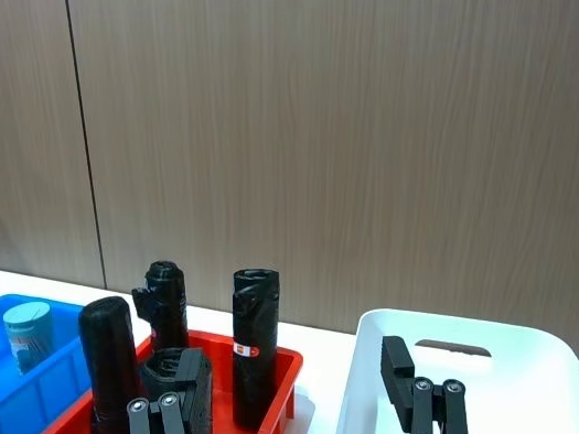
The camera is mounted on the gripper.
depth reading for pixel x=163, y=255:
686mm.
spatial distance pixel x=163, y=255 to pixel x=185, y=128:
207mm.
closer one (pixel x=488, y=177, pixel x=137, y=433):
Pixel x=137, y=433.
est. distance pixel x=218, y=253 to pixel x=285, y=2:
356mm.
